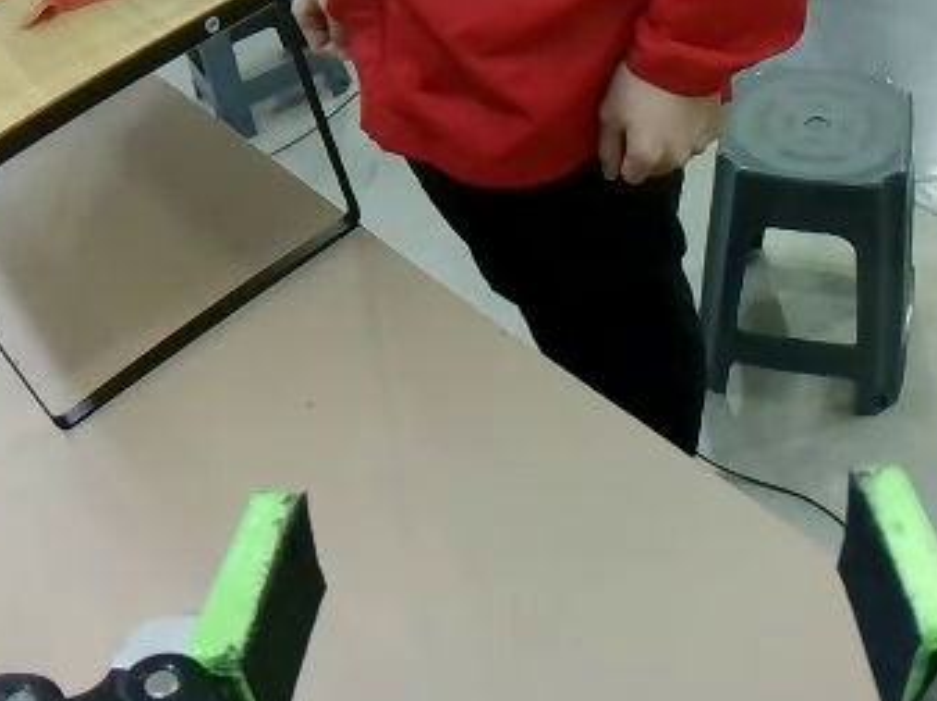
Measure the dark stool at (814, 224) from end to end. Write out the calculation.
True size ≈ 44.1 cm
Edges: (797, 373), (832, 71)
Size in pixels = √((832 - 797)² + (373 - 71)²) = 304 px
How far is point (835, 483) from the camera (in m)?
1.314
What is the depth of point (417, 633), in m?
0.376
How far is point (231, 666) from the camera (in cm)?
10.1
